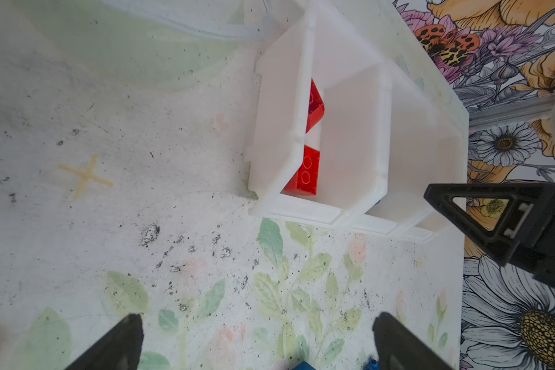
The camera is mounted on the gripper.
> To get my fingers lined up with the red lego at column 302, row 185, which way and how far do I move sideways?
Best guess: 4.4 cm to the right.
